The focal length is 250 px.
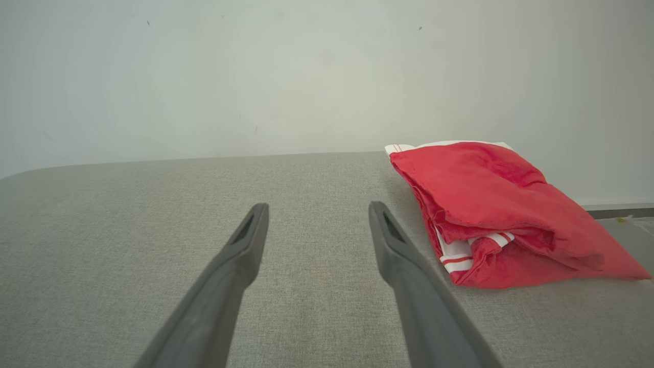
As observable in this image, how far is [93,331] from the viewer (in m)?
0.202

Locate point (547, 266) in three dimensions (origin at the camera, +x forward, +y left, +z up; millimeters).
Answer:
(217, -198, -57)

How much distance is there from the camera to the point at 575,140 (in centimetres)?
62.8

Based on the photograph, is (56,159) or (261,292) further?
(56,159)

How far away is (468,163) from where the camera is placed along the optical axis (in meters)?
0.274

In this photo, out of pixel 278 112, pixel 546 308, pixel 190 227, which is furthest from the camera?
pixel 278 112

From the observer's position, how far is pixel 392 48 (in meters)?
0.530

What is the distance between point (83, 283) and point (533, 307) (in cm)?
41.7

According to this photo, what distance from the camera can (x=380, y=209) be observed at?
0.108 metres

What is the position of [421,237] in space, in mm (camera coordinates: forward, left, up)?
(267, -101, -37)

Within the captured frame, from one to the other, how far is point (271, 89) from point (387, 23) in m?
0.285

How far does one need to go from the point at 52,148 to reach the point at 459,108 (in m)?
1.080

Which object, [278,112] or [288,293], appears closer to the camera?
[288,293]

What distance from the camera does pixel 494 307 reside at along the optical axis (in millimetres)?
204

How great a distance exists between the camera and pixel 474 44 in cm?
52.1

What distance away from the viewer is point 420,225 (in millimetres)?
283

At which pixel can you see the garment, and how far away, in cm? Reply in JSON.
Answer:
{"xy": [495, 214], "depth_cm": 20.0}

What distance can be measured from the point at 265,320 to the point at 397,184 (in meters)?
0.246
